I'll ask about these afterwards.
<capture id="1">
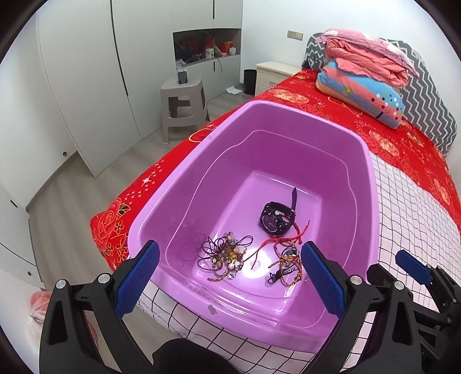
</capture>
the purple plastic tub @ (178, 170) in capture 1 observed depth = 0.203 meters
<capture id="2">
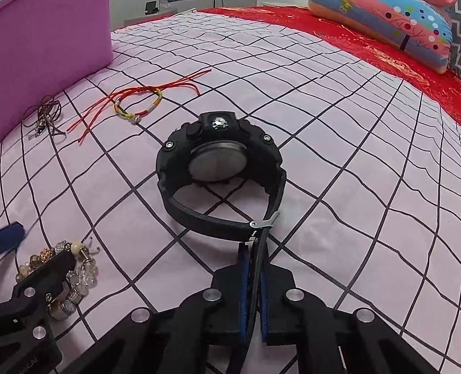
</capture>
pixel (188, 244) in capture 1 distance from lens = 0.265 meters
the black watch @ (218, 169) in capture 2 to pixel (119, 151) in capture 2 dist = 0.088 meters
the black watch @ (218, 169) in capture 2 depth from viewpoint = 0.130 meters
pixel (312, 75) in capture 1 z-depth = 1.140 meters
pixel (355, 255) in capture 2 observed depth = 0.112 meters
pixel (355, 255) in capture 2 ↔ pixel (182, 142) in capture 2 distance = 0.116 meters
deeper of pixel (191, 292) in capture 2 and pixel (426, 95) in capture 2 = Pixel (426, 95) in capture 2
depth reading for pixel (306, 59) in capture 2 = 0.293 meters
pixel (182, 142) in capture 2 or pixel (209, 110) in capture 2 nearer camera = Pixel (182, 142) in capture 2
